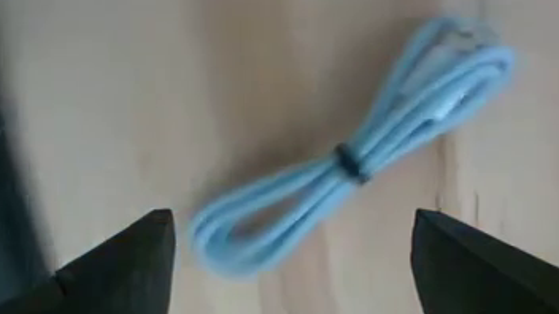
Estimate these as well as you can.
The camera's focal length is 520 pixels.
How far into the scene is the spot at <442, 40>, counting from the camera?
around 159 mm
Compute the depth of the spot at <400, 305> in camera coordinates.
around 185 mm
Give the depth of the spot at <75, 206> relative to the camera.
around 179 mm
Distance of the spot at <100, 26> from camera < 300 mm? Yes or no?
yes
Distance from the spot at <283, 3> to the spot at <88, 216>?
around 99 mm
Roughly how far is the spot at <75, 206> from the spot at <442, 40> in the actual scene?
around 134 mm
